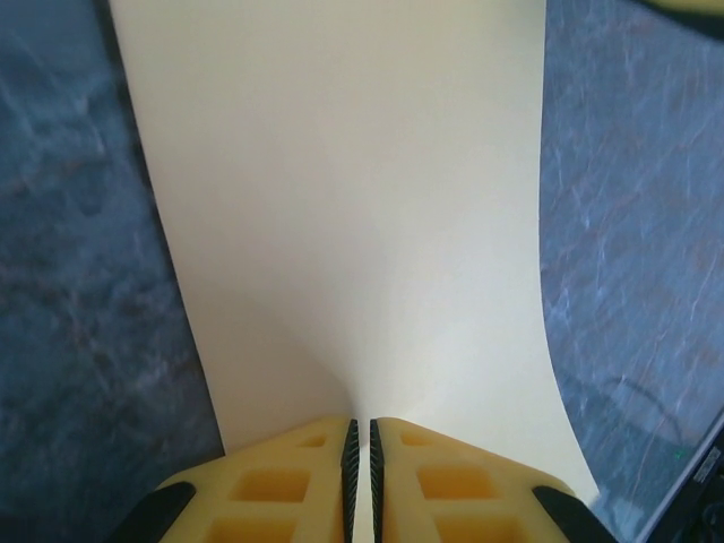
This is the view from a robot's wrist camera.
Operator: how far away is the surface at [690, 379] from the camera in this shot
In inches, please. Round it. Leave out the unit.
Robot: 10
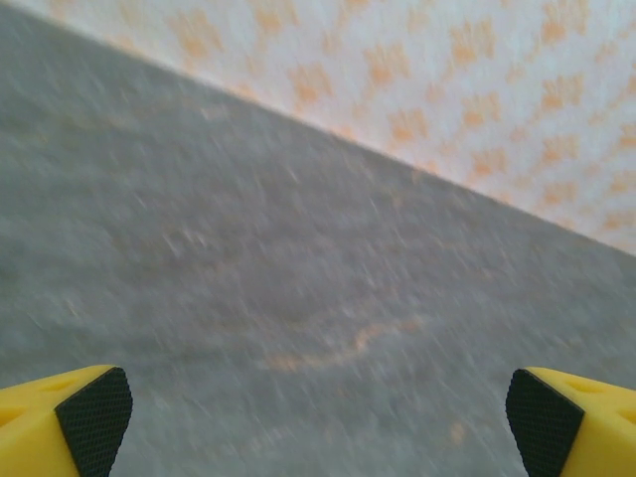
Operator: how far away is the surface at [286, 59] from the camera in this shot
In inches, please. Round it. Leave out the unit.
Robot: 18
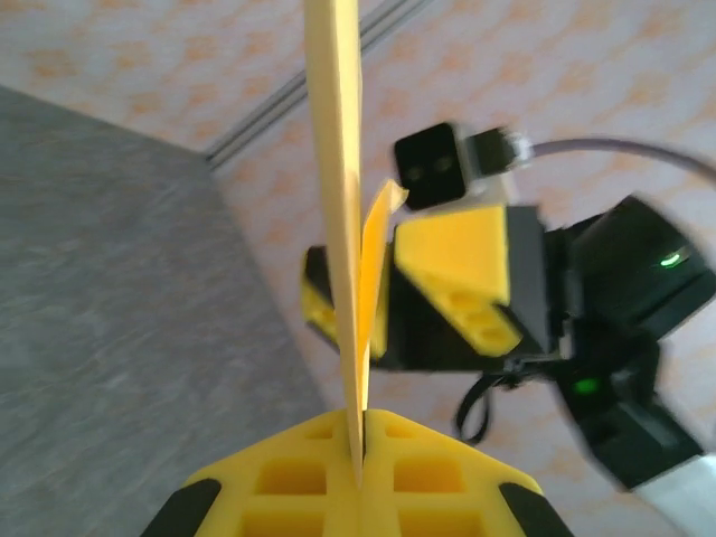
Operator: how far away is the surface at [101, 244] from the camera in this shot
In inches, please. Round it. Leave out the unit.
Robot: 20
